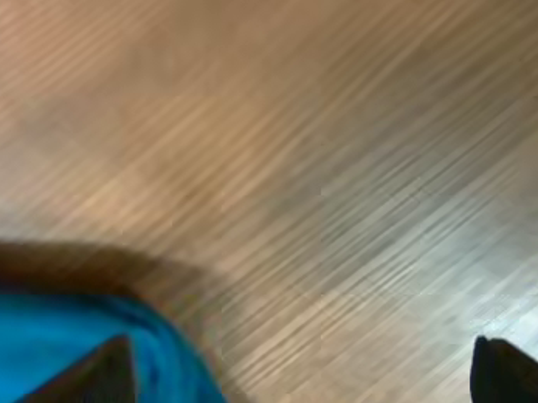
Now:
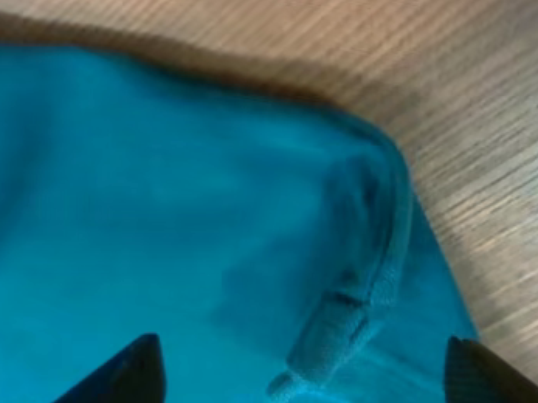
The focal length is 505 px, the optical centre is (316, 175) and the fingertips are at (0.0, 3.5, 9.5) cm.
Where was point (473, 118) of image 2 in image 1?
[255, 285]
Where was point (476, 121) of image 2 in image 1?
[259, 288]
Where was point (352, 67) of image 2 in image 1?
[132, 246]
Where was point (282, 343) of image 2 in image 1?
out of view
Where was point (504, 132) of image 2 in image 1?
[286, 295]
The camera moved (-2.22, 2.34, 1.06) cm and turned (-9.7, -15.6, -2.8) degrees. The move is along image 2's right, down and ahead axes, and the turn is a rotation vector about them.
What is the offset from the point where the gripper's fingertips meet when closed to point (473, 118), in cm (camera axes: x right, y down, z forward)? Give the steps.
Match in image 1: (255, 285)
Lens distortion: small
Corrected for the turn = (255, 285) rotated by (9.7, 15.6, 2.8) degrees = (390, 198)
Shift in x = 390 - 473 = -83 px
Pixels from centre = 390 - 316 = 74 px
Depth = (focal length * move right - pixels from centre * move ahead) / shift = (505 * (-2.22) - 74 * 1.06) / (-83) = (-1121.1 - 78.44) / (-83) = -1199.54 / (-83) = 14.5 cm
Right of the camera = (x - centre x) * depth / focal length = (473 - 316) * 14.5 / 505 = 4.5 cm
Down from the camera = (y - centre y) * depth / focal length = (118 - 175) * 14.5 / 505 = -1.6 cm
Offset = (right, down, depth) - fingertips = (4.5, -1.6, 14.5) - (0.0, 3.5, 9.5) = (4.5, -5.1, 5.0) cm
Between the fingers? no
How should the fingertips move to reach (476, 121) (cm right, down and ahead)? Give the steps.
Match in image 1: (259, 288)
Lens distortion: small
Corrected for the turn = (259, 288) rotated by (9.7, 15.6, 2.8) degrees = (394, 201)
Shift in x = 394 - 476 = -82 px
Pixels from centre = 394 - 316 = 78 px
Depth = (focal length * move right - pixels from centre * move ahead) / shift = (505 * (-2.22) - 78 * 1.06) / (-82) = (-1121.1 - 82.68) / (-82) = -1203.78 / (-82) = 14.7 cm
Right of the camera = (x - centre x) * depth / focal length = (476 - 316) * 14.7 / 505 = 4.7 cm
Down from the camera = (y - centre y) * depth / focal length = (121 - 175) * 14.7 / 505 = -1.6 cm
Offset = (right, down, depth) - fingertips = (4.7, -1.6, 14.7) - (0.0, 3.5, 9.5) = (4.7, -5.1, 5.2) cm
Between the fingers? no
